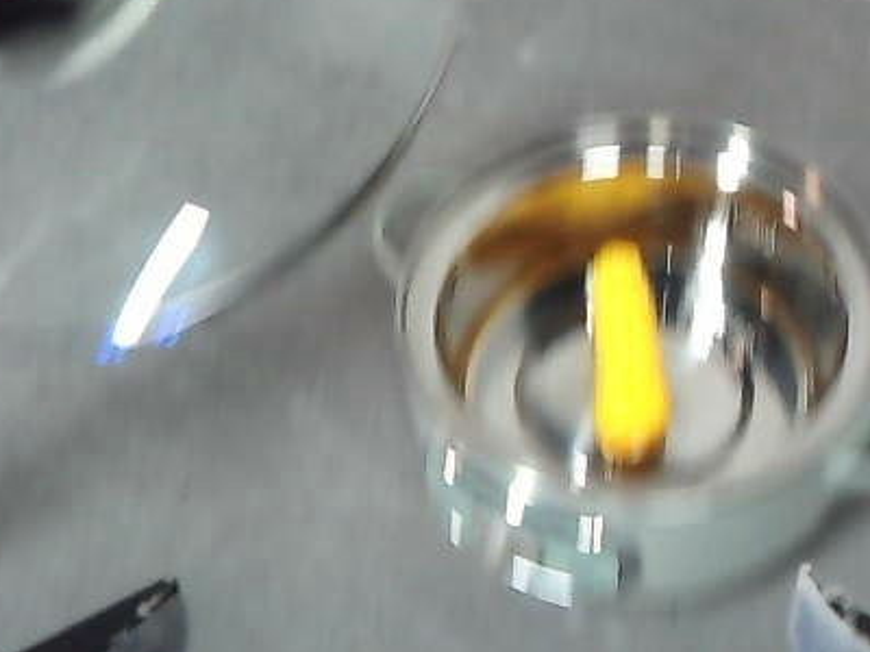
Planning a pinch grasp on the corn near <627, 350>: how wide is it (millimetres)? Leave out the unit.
39
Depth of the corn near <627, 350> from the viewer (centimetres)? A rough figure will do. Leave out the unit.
54
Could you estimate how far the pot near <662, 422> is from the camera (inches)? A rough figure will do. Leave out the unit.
21
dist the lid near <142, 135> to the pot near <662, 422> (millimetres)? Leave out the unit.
485
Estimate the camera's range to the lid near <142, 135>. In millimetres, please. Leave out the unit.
759
